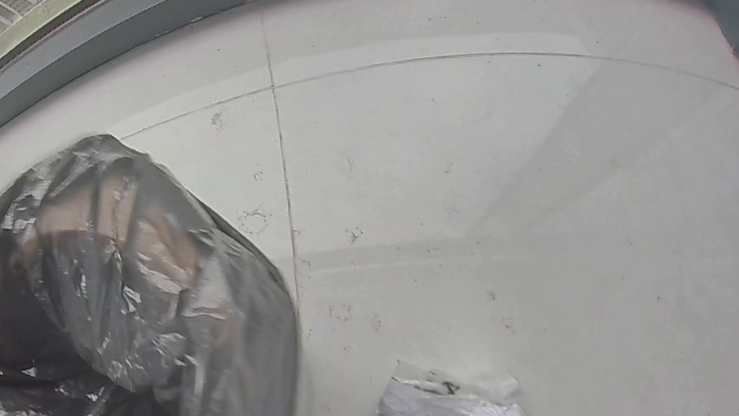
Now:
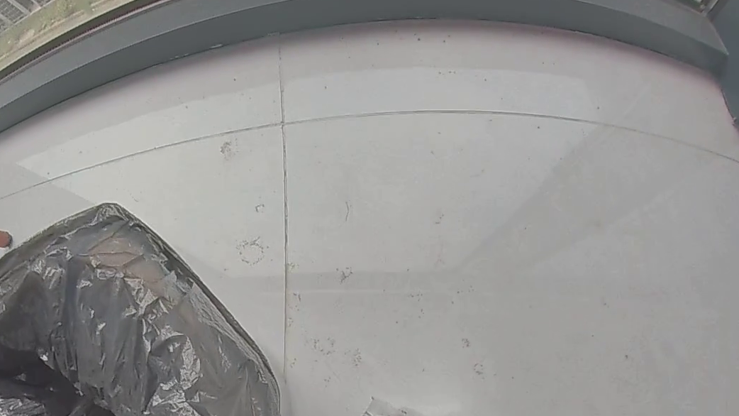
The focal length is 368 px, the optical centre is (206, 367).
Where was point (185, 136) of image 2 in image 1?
[174, 113]
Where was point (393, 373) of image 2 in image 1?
[416, 335]
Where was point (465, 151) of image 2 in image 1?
[468, 95]
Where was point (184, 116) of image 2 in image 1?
[172, 92]
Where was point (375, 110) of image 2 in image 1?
[368, 63]
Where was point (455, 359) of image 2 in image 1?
[481, 314]
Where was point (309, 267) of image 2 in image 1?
[317, 231]
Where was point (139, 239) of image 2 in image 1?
moved
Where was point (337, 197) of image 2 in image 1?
[339, 156]
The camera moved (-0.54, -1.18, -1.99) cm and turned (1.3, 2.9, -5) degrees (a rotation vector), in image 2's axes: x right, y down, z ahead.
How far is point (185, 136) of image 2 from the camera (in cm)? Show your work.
In image 1: (174, 113)
Lens distortion: too large to triangulate
Depth ~ 42.3 cm
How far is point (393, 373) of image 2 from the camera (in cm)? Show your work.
In image 1: (416, 335)
Lens distortion: too large to triangulate
Depth ~ 34.4 cm
